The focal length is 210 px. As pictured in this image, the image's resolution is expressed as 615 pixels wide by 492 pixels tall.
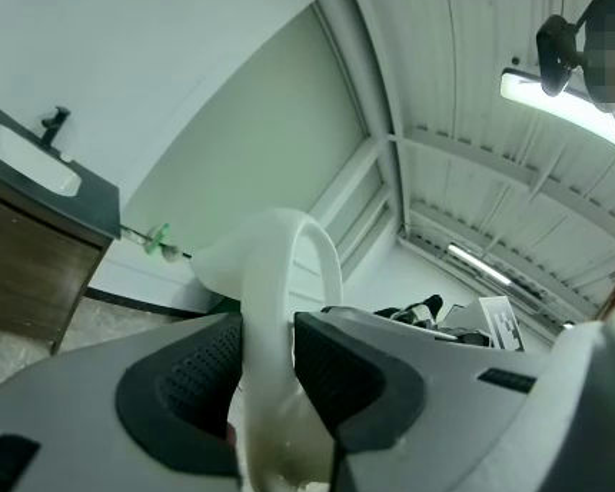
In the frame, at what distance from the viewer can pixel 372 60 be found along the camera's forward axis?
4.797ft

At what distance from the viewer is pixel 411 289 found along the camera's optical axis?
4969 millimetres

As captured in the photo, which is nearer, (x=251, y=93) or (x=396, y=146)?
(x=251, y=93)

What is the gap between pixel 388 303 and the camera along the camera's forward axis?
5.021 m

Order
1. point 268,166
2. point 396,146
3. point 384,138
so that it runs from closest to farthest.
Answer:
point 268,166 < point 384,138 < point 396,146

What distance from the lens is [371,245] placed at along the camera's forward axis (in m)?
3.881

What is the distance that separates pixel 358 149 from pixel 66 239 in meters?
2.559

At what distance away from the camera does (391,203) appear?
12.092 ft

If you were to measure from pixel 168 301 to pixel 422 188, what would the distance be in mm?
3659

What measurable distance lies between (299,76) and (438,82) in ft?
4.071

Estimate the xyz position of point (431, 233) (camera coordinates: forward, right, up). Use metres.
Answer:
(4.485, 2.657, 0.196)

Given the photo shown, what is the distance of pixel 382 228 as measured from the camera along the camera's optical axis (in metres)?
3.898

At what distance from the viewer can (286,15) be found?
0.807m

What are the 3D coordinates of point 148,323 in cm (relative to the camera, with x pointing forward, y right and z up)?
(118.1, -102.2, -56.4)

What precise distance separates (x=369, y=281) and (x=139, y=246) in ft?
16.191

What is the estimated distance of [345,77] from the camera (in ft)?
5.226

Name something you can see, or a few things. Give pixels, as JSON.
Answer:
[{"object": "dish", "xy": [281, 318]}]

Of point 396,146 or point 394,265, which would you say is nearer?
point 396,146
